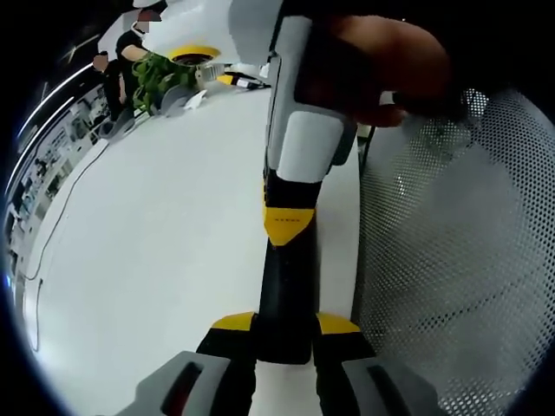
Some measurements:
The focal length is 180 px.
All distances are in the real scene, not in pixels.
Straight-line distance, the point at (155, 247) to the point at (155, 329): 8.6 cm.
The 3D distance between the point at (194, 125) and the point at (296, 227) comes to 35.8 cm.
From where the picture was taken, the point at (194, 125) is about 31.6 cm away.
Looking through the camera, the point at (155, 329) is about 11.0 cm away.
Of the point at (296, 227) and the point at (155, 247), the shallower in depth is the point at (296, 227).
